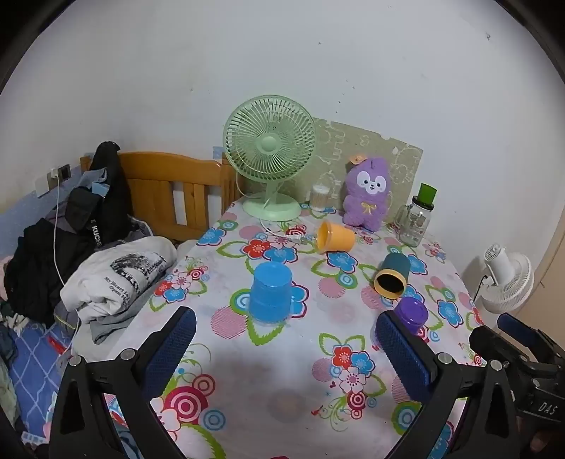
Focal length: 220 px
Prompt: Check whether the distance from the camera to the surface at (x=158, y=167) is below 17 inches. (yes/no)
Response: No

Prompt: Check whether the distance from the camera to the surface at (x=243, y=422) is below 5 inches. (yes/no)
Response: No

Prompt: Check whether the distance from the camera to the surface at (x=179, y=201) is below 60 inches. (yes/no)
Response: Yes

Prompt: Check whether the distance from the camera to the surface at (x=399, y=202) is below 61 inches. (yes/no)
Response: Yes

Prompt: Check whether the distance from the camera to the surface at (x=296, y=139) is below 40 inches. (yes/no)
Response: Yes

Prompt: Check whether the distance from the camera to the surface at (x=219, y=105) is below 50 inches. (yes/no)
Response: Yes

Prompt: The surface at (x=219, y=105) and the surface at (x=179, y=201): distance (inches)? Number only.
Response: 16.3

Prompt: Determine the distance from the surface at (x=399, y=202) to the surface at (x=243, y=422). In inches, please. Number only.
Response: 29.4

